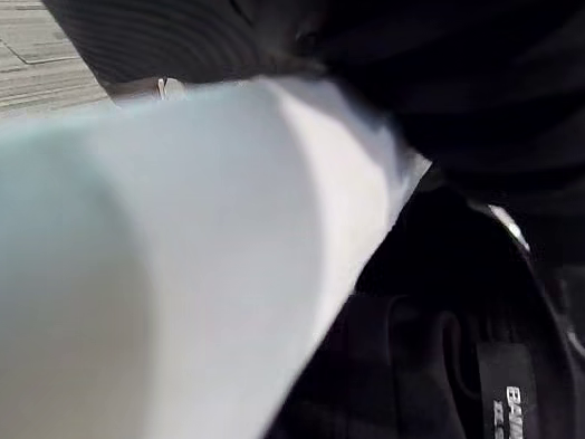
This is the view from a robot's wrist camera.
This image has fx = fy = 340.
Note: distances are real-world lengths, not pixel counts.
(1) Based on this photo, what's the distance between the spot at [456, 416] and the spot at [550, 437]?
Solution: 0.027 m
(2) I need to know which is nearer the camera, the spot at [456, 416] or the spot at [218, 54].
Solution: the spot at [218, 54]
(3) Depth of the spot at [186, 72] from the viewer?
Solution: 0.071 m
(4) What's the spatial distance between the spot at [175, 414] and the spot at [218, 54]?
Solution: 0.067 m
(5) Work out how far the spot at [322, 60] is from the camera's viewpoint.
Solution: 0.052 m
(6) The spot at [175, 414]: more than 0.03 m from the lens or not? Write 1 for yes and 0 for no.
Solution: 1
